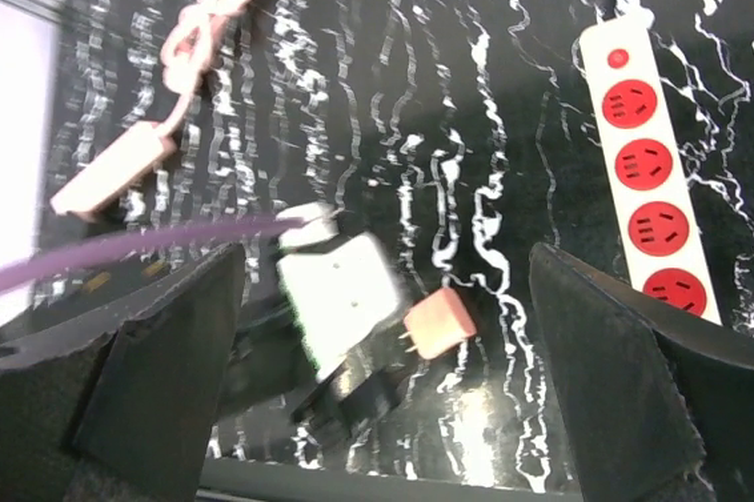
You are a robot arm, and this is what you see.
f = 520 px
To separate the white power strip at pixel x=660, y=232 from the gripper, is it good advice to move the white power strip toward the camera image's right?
yes

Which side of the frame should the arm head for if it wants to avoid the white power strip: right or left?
left

